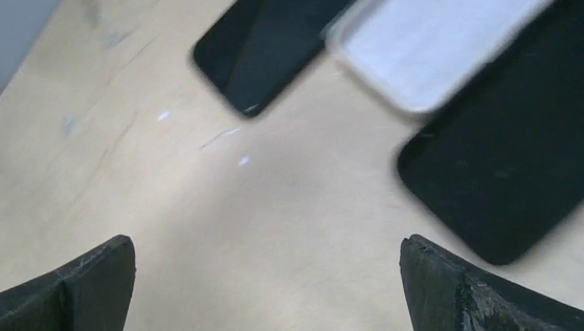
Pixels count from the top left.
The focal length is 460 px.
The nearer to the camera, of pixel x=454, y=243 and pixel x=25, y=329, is pixel x=25, y=329.
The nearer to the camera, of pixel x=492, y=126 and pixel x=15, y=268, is pixel x=492, y=126.
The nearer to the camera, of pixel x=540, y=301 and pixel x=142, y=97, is pixel x=540, y=301.
